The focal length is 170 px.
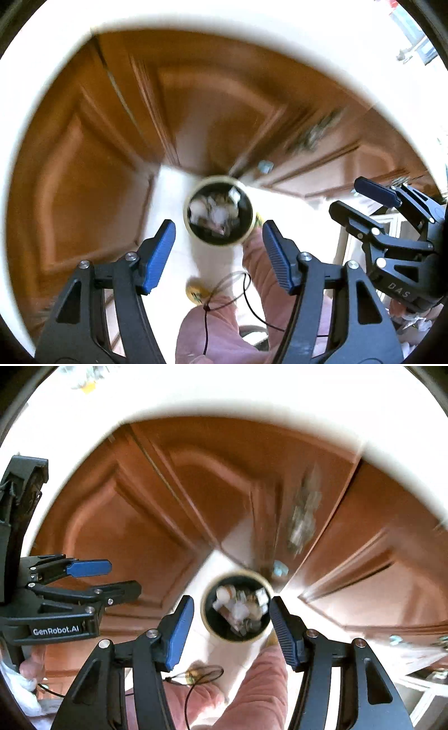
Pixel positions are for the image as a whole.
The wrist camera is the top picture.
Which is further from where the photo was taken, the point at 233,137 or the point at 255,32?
the point at 233,137

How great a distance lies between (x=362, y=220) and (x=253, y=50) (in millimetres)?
191

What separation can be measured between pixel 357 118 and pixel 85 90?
0.383 m

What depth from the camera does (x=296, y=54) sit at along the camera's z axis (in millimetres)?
130

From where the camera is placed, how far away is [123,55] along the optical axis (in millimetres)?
163

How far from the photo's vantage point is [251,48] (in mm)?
142

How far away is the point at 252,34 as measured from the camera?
12.1 centimetres

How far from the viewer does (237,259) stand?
73.1 centimetres

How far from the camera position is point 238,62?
0.556 feet

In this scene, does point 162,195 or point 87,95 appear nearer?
point 87,95

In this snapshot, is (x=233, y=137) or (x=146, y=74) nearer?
(x=146, y=74)

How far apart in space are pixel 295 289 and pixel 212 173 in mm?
674

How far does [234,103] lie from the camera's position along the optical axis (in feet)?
0.825

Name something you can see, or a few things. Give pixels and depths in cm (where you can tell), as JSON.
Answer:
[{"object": "round cream-rimmed trash bin", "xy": [185, 213]}, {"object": "yellow slipper", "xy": [196, 293]}, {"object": "pale blue knob", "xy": [265, 166], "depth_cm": 47.4}]

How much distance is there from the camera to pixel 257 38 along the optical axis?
0.126 meters

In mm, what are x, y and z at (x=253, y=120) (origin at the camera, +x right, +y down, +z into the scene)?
(57, -97, 283)

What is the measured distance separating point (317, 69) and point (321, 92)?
42 millimetres

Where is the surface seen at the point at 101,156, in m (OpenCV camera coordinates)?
(-0.216, -0.037, 0.259)
